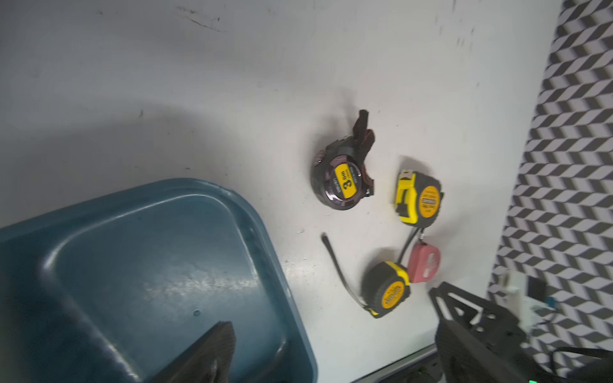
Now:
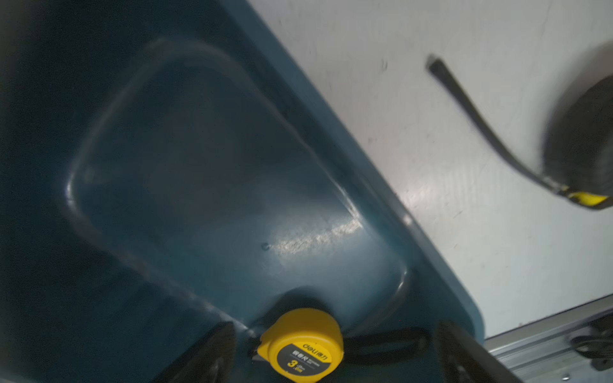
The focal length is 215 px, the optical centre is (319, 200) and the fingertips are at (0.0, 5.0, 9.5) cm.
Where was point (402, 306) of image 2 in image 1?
[277, 366]
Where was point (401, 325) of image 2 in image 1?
[272, 380]
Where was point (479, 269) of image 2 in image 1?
[324, 344]
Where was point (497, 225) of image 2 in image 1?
[337, 319]
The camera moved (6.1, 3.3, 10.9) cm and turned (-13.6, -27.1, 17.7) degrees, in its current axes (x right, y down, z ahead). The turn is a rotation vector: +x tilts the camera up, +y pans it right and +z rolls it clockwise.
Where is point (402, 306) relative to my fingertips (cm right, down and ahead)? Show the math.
Same point in image 1: (277, 366)
Lens distortion: small, but non-square pixels can throw off triangulation
Depth ≈ 17.6 cm
Right of the camera ≈ 6.7 cm
Down from the camera ≈ 8.1 cm
From the fingertips = (right, down, depth) - fingertips = (6.7, 8.1, 17.6) - (0.0, 5.0, 9.5) = (6.7, 3.1, 8.1) cm
Would the fingertips close on that exact spot? no
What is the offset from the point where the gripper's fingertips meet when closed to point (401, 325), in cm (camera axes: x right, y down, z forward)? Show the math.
Same point in image 1: (272, 380)
Lens distortion: small, but non-square pixels can throw off triangulation
Depth ≈ 17.2 cm
Right of the camera ≈ 6.5 cm
Down from the camera ≈ 9.3 cm
From the fingertips = (right, down, depth) - fingertips = (6.5, 9.3, 17.2) - (0.0, 5.0, 9.5) = (6.5, 4.3, 7.7) cm
Would the fingertips close on that exact spot? no
